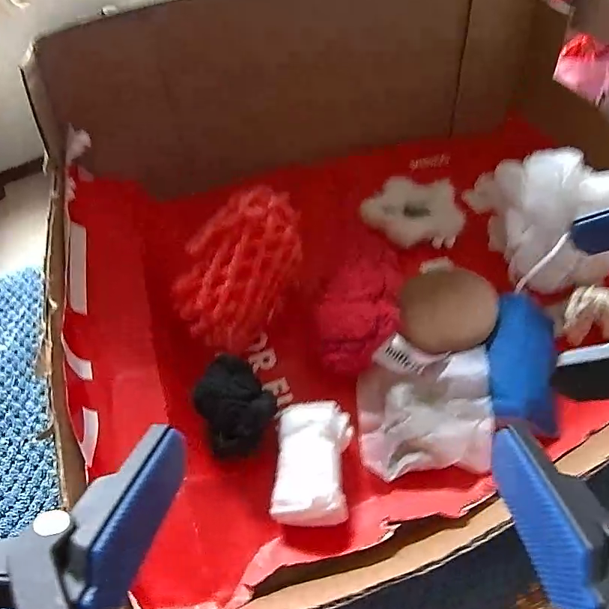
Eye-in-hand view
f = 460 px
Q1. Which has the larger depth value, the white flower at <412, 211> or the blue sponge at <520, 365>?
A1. the white flower

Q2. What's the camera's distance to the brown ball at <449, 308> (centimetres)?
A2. 21.0 centimetres

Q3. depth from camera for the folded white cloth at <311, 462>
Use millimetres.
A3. 160 millimetres

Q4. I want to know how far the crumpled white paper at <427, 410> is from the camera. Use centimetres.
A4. 18.2 centimetres

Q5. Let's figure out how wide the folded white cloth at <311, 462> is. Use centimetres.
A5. 2.4 centimetres

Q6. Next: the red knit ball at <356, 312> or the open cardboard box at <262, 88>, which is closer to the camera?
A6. the red knit ball

